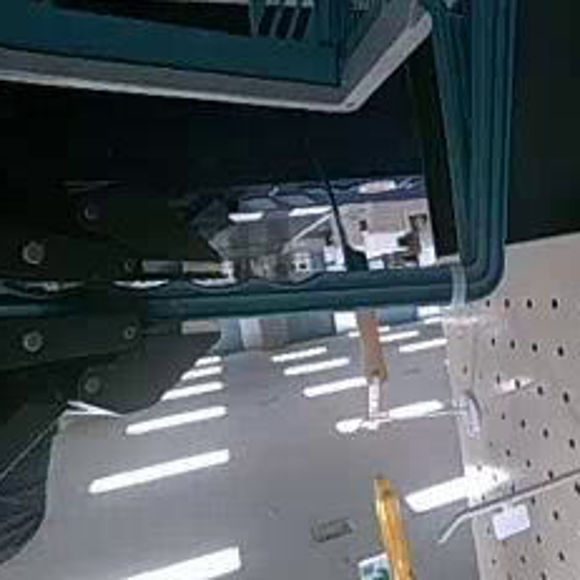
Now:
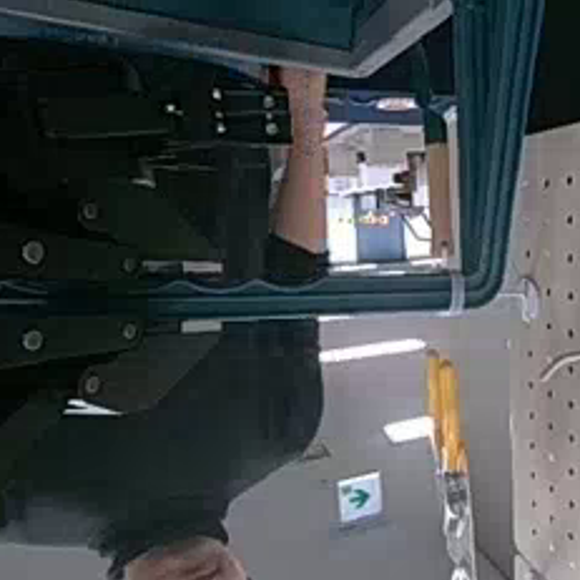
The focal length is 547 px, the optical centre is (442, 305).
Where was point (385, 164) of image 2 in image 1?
[386, 231]
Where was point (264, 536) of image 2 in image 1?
out of view
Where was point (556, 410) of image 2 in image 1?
hidden
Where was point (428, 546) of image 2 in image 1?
out of view
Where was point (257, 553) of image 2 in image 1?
out of view
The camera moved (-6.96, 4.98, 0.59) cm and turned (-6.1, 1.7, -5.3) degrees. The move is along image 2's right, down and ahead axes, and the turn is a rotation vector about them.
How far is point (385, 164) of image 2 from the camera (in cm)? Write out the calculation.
Same point in image 1: (386, 231)
Lens distortion: small
Without the rotation = (386, 231) rotated by (6.1, -1.7, 5.3) degrees = (378, 165)
Shift in x = 378 − 385 = -7 px, too small to triangulate
Depth ≈ 448.0 cm
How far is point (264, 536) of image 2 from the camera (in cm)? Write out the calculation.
Same point in image 1: out of view, so can't triangulate
Depth ≈ 339.7 cm
